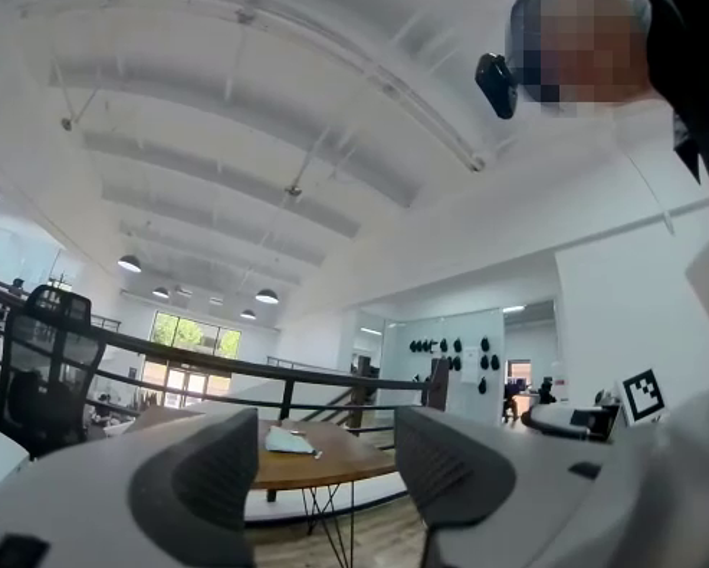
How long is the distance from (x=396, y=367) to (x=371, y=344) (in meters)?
0.86

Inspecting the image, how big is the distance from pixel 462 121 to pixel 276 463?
3004 millimetres

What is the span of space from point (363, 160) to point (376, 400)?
189.19 inches

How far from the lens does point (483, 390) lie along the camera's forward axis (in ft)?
10.71

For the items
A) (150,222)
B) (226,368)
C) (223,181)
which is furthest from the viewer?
(150,222)

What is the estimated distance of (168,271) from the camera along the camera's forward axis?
5.16 metres

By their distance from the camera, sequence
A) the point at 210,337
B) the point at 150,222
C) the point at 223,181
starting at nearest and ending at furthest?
the point at 223,181, the point at 150,222, the point at 210,337

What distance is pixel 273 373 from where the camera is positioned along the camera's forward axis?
1181 mm

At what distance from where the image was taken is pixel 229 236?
425.4 centimetres

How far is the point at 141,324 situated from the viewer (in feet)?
15.01

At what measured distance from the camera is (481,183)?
2351 millimetres

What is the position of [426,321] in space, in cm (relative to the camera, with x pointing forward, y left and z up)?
(478.7, -163.6, -82.6)

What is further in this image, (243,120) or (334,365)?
(334,365)

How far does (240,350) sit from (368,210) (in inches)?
201.28

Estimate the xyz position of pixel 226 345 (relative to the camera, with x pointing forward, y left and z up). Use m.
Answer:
(5.495, 3.740, -1.796)

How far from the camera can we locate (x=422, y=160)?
106.09 inches

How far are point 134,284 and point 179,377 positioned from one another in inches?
136.79

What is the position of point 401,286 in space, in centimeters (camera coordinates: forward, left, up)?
(296.8, -65.2, -3.5)

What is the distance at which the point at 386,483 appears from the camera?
1.44m

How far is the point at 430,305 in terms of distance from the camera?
4.66 meters

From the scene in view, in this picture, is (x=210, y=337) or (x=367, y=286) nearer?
(x=367, y=286)

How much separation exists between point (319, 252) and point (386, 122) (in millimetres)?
3472

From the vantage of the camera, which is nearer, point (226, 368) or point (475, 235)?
point (226, 368)
